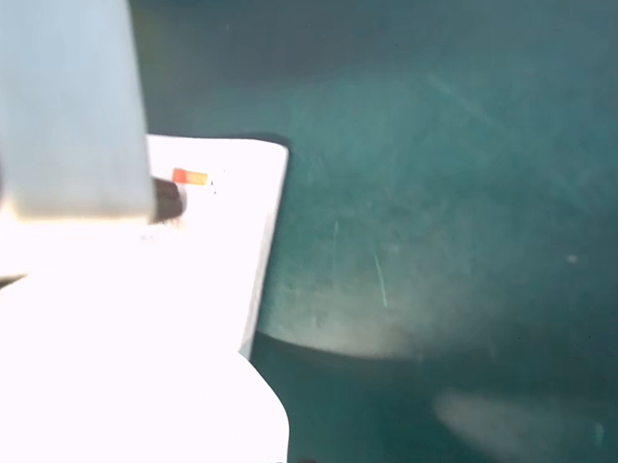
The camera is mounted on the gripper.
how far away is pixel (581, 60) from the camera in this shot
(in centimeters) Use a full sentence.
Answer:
Looking through the camera, pixel (581, 60) is about 10.4 cm away.
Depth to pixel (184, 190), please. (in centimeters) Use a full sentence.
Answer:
The distance between the lens and pixel (184, 190) is 15.4 cm.
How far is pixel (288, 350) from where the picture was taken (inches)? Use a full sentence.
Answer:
Pixel (288, 350) appears at a camera distance of 5.0 in.
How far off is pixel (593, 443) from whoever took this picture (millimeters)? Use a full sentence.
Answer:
In camera coordinates, pixel (593, 443) has a depth of 91 mm.
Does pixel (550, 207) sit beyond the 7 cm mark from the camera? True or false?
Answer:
True
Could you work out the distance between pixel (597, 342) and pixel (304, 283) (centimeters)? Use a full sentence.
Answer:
Going straight from pixel (597, 342) to pixel (304, 283) covers 7.4 cm.
